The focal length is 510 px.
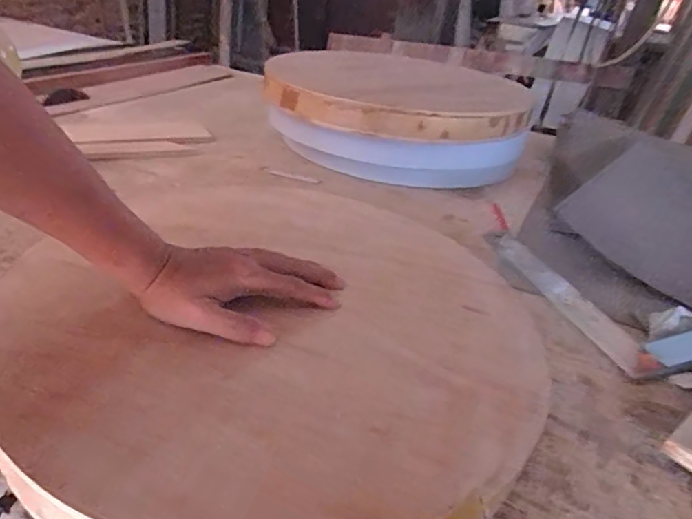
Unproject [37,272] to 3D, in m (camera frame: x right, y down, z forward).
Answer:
(-0.287, 0.012, 0.457)

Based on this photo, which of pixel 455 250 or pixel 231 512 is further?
pixel 455 250

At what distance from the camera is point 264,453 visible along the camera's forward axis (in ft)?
1.079

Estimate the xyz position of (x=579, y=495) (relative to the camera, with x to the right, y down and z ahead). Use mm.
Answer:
(174, 177, 398)

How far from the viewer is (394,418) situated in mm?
374

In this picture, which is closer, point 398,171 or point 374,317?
point 374,317

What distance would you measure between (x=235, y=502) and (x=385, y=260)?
0.319m

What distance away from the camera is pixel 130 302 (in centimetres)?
43.6

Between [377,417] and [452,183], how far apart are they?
58.7 cm

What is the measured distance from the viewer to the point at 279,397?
0.369 meters

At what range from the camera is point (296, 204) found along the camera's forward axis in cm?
65.2

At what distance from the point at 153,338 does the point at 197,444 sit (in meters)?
0.115

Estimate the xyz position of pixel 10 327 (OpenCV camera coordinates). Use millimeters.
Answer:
(-272, 55, 396)

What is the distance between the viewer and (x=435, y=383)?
41.2 cm

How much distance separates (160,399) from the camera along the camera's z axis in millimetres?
358

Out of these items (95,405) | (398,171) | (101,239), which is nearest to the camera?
(95,405)

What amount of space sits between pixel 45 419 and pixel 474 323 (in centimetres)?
35.8

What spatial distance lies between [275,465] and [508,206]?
66.1cm

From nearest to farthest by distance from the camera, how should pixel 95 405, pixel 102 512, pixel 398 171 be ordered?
pixel 102 512, pixel 95 405, pixel 398 171

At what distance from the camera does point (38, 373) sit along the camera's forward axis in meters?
0.358

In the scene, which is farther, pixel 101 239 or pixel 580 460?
pixel 580 460

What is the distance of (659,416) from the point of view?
0.477 meters

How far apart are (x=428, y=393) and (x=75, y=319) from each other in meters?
0.296
